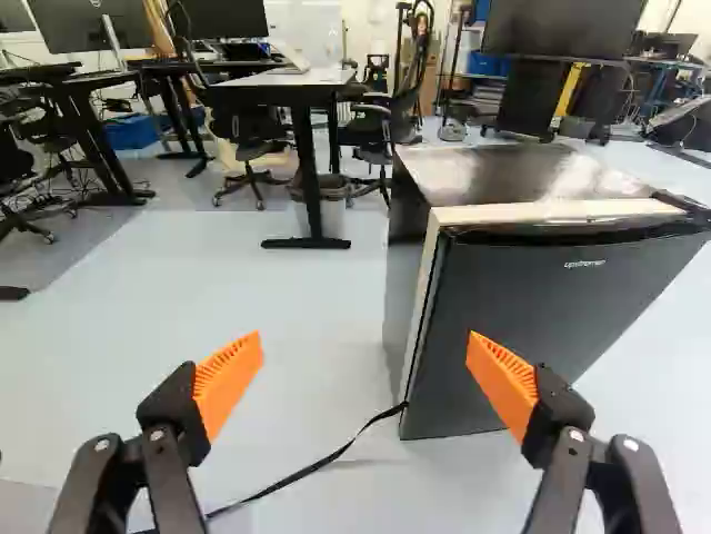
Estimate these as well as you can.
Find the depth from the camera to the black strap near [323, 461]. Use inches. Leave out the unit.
32.7
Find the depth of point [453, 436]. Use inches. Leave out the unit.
34.8
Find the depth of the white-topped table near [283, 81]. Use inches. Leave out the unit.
37.0
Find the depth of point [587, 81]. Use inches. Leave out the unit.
136.3
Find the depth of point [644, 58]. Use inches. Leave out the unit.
151.9
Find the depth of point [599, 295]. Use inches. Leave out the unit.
18.7
